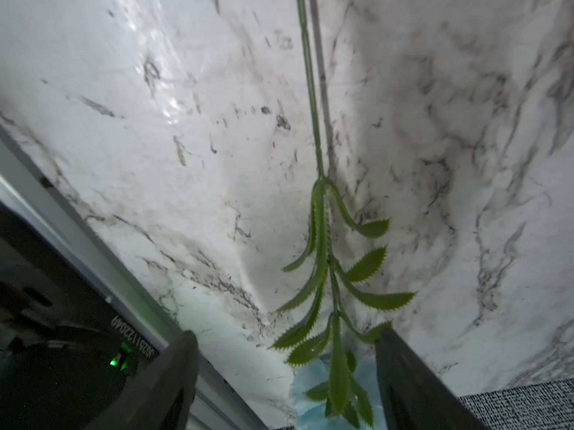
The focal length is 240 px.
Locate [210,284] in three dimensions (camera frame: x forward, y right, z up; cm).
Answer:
(13.8, -4.3, -3.6)

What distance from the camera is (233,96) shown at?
0.08 meters

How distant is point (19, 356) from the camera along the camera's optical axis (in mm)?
129

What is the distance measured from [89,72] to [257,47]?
5.4 centimetres

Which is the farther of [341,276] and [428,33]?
[341,276]

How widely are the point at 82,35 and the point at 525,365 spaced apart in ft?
1.24

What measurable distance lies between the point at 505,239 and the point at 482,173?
51mm

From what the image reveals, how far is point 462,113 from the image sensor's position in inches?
3.66

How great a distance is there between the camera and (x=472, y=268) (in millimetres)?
147

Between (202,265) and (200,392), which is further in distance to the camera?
(200,392)

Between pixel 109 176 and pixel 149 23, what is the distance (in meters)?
0.06

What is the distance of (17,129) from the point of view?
0.09m

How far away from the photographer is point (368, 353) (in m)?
0.19

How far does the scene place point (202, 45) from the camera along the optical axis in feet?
0.24

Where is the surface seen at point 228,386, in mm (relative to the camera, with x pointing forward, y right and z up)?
(220, -52, -142)

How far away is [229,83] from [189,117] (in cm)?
1.9

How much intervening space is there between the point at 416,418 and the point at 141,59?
0.13m

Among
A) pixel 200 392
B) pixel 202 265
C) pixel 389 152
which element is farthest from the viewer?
pixel 200 392

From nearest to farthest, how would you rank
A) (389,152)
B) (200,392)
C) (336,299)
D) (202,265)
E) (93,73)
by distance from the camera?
(93,73) → (389,152) → (202,265) → (336,299) → (200,392)

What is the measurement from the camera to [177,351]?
0.08 meters

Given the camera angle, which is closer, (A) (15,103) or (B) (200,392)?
(A) (15,103)

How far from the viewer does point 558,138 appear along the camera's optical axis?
101 millimetres

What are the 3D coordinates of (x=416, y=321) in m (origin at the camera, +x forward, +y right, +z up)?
(0.175, 0.091, -0.070)
